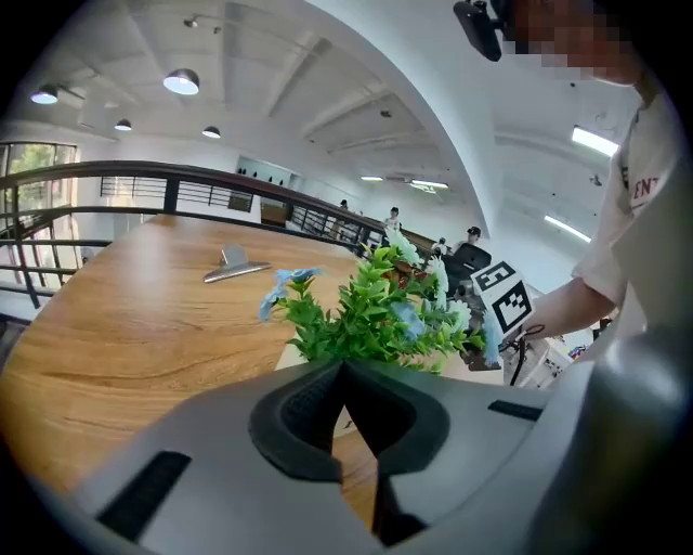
Guess how far the spot at <231, 142> is from the lens. (Unit: centimeters) Answer in JSON.
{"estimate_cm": 357.0}
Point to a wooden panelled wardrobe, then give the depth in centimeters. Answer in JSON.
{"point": null, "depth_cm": null}
At which pixel can you see a metal clip, and how far away, in centimeters? Answer in JSON.
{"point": [233, 265], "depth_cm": 31.8}
How far away does the spot at <244, 345> sit from the point where this was shot? (Unit: centimeters) Answer in JSON.
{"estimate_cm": 18.0}
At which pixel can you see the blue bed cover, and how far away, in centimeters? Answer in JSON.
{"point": null, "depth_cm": null}
